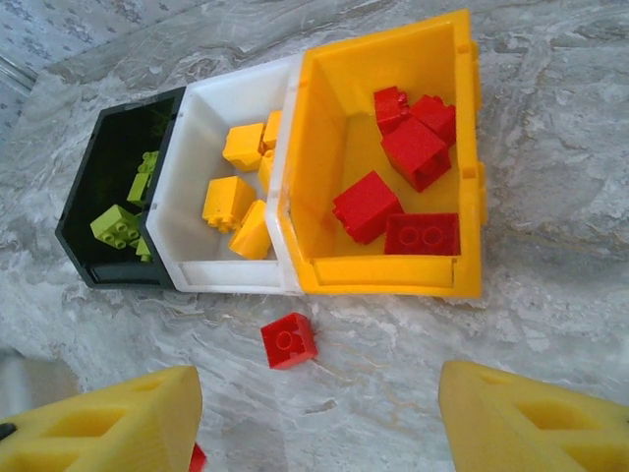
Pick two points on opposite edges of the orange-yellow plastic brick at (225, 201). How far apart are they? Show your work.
True span ≈ 4.8 cm
Edge pixels: (212, 225), (239, 178)
Span in the image = sqrt((239 - 212)^2 + (225 - 178)^2) = 54 px
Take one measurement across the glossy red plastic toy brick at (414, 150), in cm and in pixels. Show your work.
True span ≈ 4.9 cm
Edge pixels: (394, 130), (440, 176)
Span in the image = sqrt((440 - 394)^2 + (176 - 130)^2) = 65 px
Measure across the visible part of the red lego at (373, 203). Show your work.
True span ≈ 4.2 cm
Edge pixels: (344, 226), (391, 191)
Span in the image = sqrt((391 - 344)^2 + (226 - 191)^2) = 59 px
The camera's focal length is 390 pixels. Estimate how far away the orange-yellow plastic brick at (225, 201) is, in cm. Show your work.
Distance from the camera = focal length * true span / span in the image = 390 * 4.8 / 54 = 34.7 cm
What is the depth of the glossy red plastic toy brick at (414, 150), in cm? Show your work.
Distance from the camera = focal length * true span / span in the image = 390 * 4.9 / 65 = 29.4 cm
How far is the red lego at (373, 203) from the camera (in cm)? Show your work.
Distance from the camera = focal length * true span / span in the image = 390 * 4.2 / 59 = 27.8 cm
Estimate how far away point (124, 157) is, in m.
0.414
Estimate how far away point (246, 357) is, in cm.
31.2
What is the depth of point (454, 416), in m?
0.085
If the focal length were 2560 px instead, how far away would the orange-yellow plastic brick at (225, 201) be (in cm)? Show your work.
Distance from the camera = focal length * true span / span in the image = 2560 * 4.8 / 54 = 227.6 cm
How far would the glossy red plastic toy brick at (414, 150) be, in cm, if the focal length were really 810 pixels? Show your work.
Distance from the camera = focal length * true span / span in the image = 810 * 4.9 / 65 = 61.1 cm
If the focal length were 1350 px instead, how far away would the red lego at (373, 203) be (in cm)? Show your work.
Distance from the camera = focal length * true span / span in the image = 1350 * 4.2 / 59 = 96.1 cm
